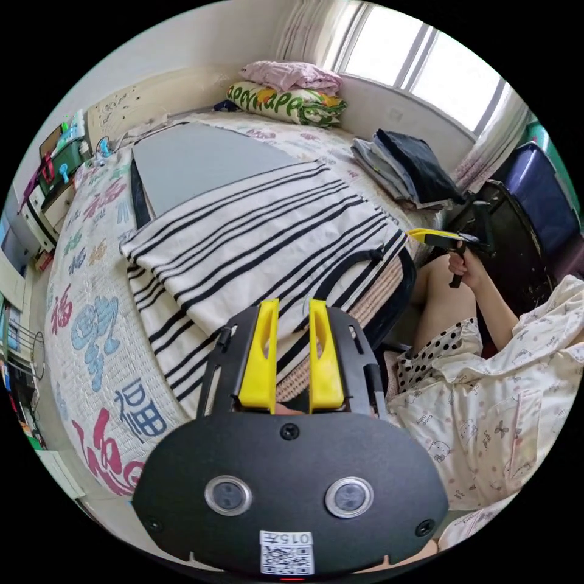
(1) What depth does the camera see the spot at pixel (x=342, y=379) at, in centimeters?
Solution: approximately 6.8 cm
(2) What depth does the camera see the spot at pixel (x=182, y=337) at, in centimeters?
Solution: approximately 23.3 cm
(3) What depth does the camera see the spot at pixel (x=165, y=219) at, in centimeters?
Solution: approximately 31.2 cm
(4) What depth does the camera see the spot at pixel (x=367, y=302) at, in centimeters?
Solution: approximately 33.1 cm
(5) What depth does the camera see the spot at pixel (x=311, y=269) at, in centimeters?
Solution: approximately 31.8 cm
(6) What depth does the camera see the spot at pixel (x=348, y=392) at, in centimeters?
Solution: approximately 6.3 cm
